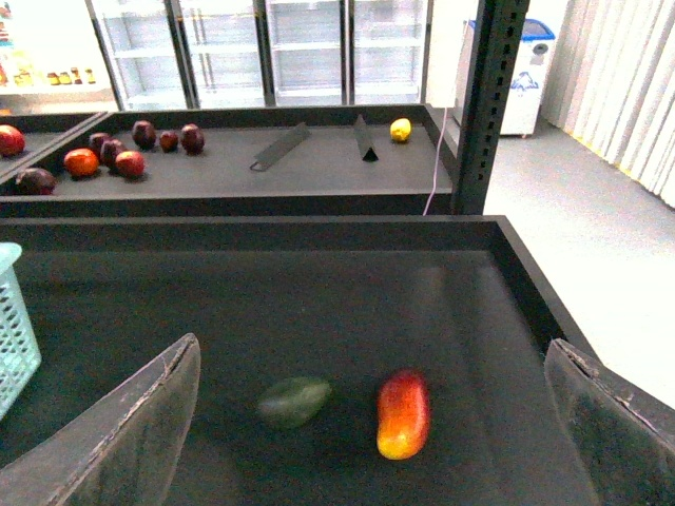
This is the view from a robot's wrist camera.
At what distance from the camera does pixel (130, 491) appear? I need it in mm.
72 millimeters.
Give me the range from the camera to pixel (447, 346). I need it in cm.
64.8 centimeters.
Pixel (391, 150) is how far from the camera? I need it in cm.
134.4 centimeters.
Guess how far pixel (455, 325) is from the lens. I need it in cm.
68.9 centimeters.
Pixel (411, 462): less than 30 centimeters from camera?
No.
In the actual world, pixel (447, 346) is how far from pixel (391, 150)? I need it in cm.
84.7 centimeters.
